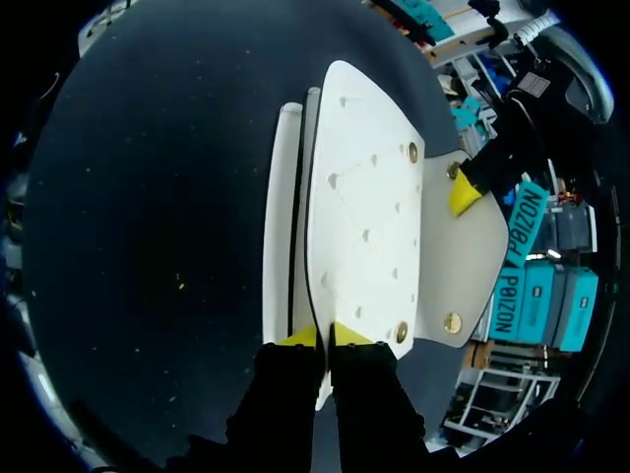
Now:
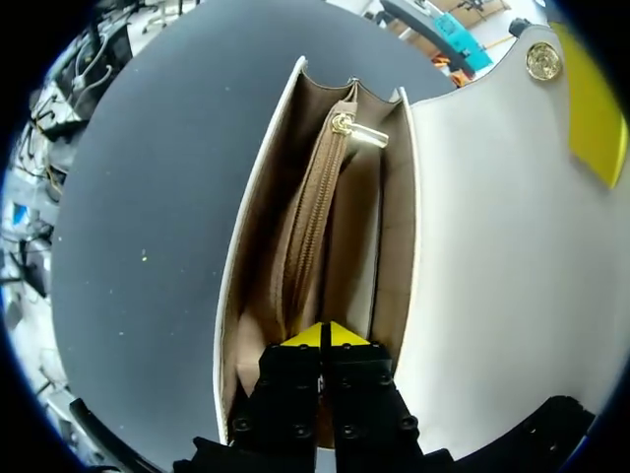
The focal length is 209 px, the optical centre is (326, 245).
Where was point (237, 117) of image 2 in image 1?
[269, 85]
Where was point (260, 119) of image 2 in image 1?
[295, 89]
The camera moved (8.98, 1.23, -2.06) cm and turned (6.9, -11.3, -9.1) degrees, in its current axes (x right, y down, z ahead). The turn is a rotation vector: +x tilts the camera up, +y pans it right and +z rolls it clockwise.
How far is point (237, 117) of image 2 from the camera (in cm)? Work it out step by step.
In image 1: (269, 85)
Lens distortion: too large to triangulate
Estimated depth ≈ 16.8 cm
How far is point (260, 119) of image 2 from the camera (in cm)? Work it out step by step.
In image 1: (295, 89)
Lens distortion: too large to triangulate
Estimated depth ≈ 17.7 cm
